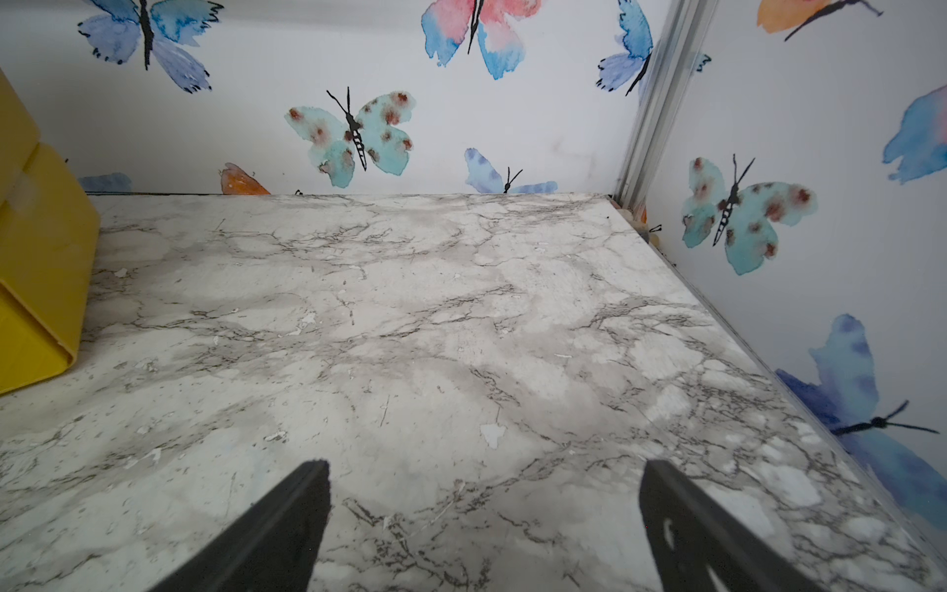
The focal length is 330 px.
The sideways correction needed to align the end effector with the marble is 0.2 centimetres left.
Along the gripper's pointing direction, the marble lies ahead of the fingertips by 14.2 centimetres.
